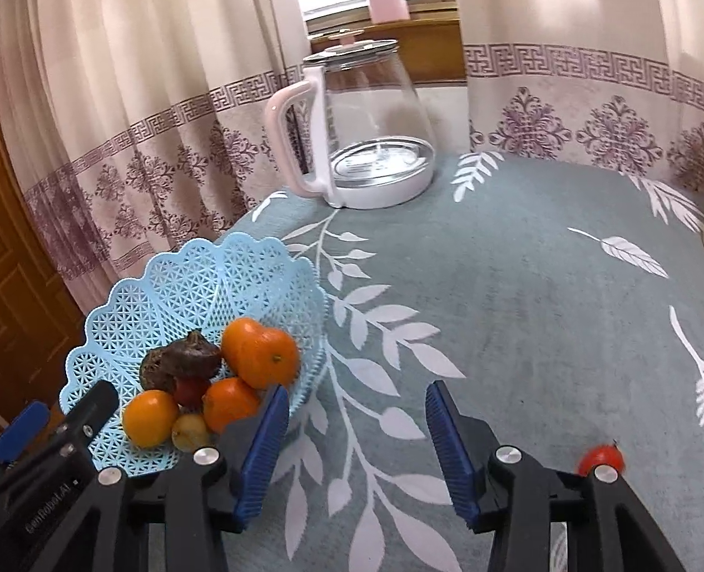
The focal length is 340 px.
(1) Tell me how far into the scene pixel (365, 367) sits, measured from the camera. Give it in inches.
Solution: ~8.9 inches
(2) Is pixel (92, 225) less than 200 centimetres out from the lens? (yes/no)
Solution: yes
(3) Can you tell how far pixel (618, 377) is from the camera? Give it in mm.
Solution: ~170 millimetres
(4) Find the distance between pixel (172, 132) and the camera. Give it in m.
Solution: ~0.666 metres
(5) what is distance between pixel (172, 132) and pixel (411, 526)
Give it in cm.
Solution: ~84.6 centimetres
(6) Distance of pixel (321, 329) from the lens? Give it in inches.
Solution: ~7.7 inches
